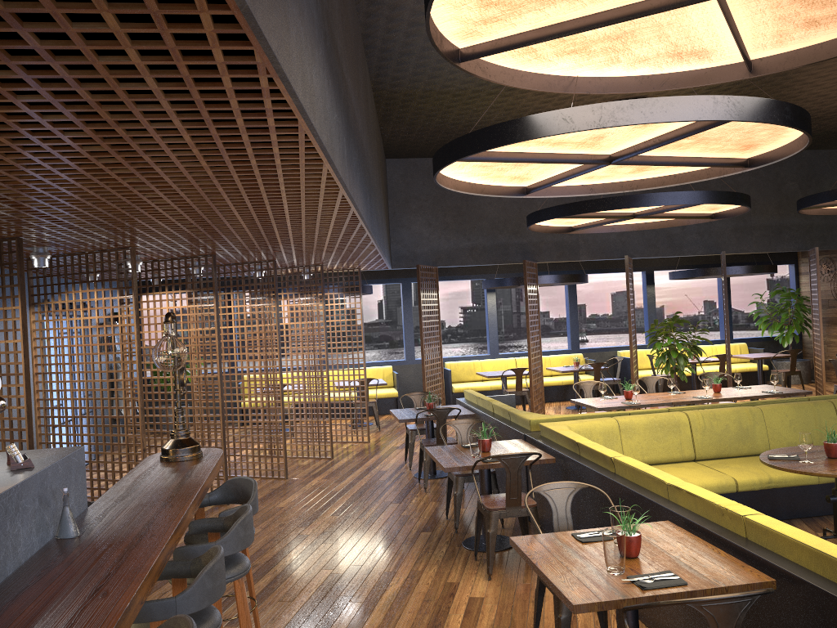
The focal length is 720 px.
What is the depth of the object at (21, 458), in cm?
305.4
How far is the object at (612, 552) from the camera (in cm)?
319.8
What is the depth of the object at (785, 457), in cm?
525.9
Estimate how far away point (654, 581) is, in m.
3.067
